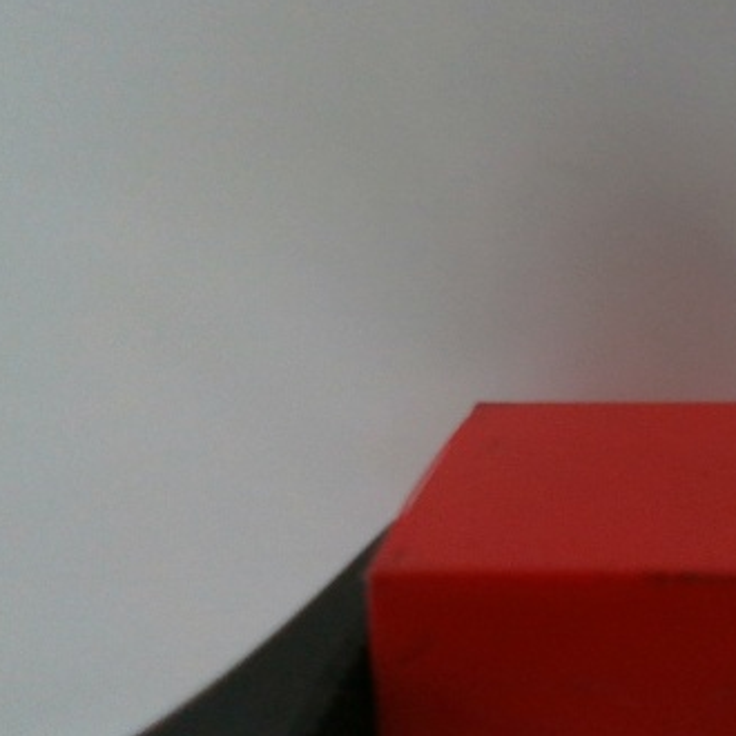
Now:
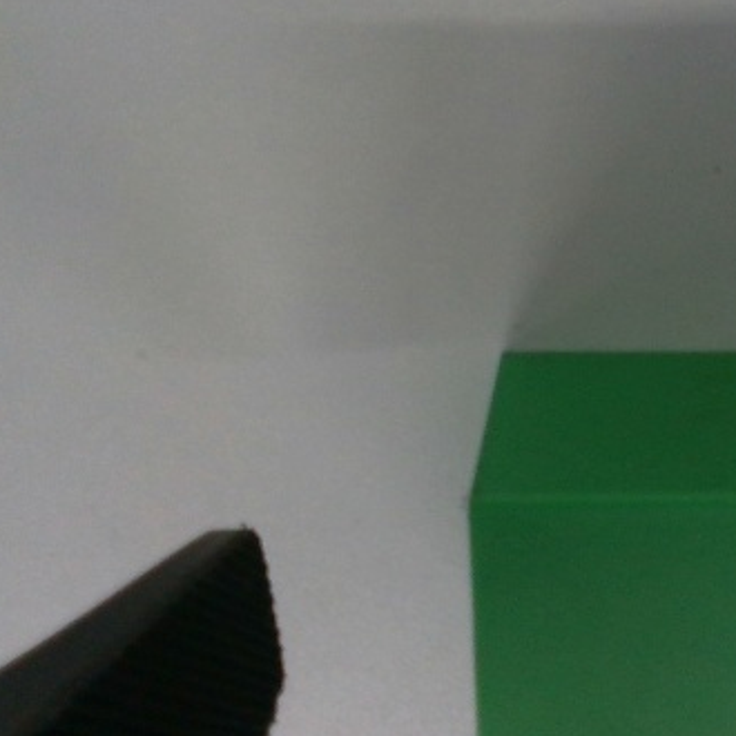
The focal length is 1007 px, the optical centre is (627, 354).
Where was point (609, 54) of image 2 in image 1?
out of view
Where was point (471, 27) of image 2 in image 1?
out of view
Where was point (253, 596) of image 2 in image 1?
on the gripper
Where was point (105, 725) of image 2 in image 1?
on the gripper
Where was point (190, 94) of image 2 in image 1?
out of view
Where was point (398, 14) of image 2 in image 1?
out of view
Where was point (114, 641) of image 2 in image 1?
on the gripper
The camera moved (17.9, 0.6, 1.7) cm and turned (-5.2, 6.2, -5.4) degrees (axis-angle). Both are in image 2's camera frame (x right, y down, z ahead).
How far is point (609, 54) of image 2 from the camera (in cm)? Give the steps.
Match in image 1: out of view, so can't triangulate
Depth by eye: about 14.0 cm
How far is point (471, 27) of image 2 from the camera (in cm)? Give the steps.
Match in image 1: out of view, so can't triangulate
Depth by eye: about 13.9 cm
